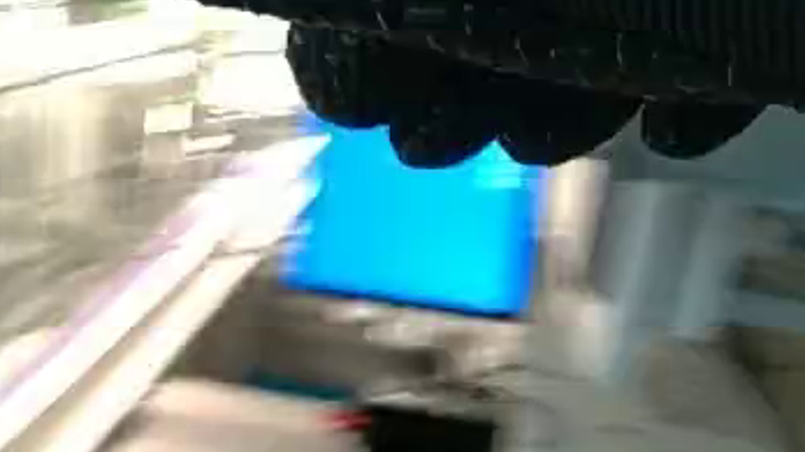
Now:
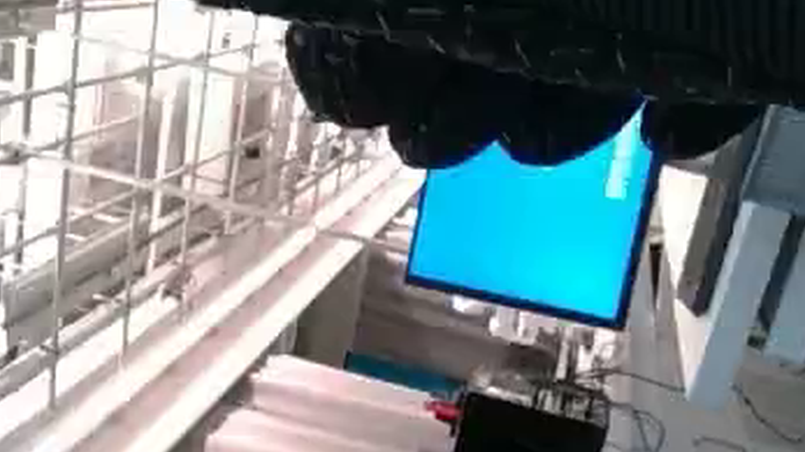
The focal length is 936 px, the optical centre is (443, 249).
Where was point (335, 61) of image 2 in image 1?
on the gripper
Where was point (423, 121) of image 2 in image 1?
on the gripper
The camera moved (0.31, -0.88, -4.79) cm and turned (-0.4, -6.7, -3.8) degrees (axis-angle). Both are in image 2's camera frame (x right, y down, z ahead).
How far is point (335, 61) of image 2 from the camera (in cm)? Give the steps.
In image 1: it moves with the camera, so can't triangulate
Depth: about 10.5 cm
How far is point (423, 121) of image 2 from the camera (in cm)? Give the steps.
In image 1: it moves with the camera, so can't triangulate
Depth: about 11.3 cm
